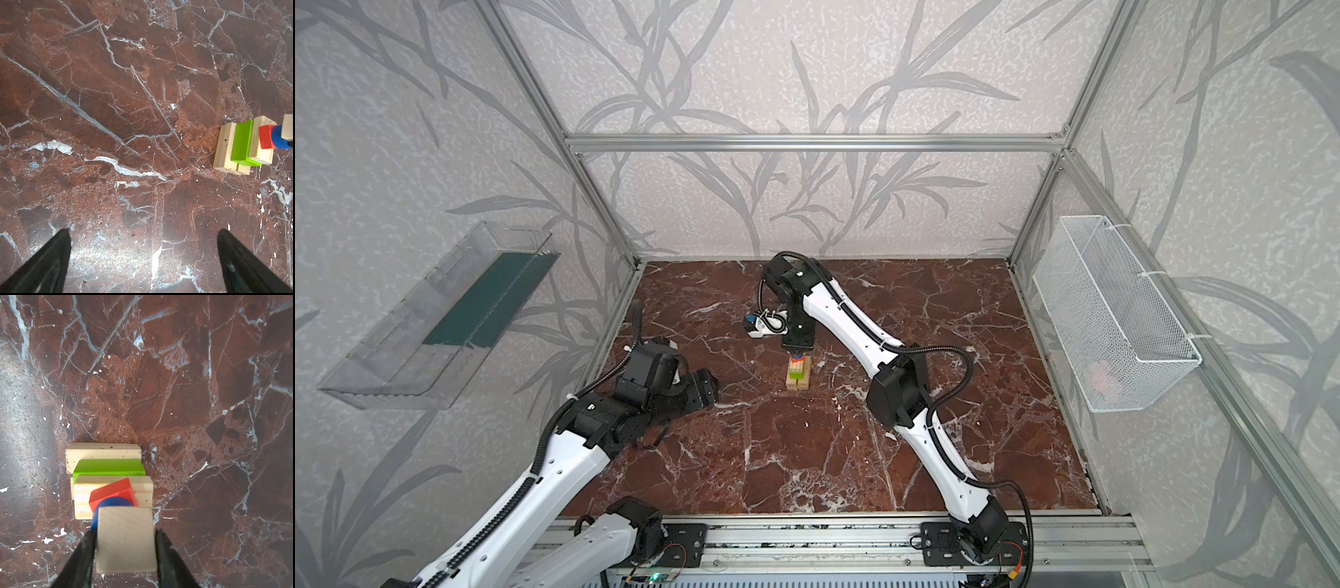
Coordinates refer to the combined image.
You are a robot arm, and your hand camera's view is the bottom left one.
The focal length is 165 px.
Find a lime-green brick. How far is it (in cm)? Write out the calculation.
Location: (109, 466)
Edge pixels: (73, 472), (142, 464)
Apparent size = √((142 − 73)² + (472 − 464)²) = 69 px
Physical size ≈ 6.1 cm
Distance from the camera = focal length × physical size ÷ apparent size = 165 × 6.1 ÷ 69 = 14.6 cm
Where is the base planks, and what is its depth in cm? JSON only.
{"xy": [101, 451], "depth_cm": 16.3}
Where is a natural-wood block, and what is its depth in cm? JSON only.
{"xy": [125, 538], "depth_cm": 8.5}
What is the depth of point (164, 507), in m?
0.217
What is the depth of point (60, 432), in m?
0.185
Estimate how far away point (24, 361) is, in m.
0.166
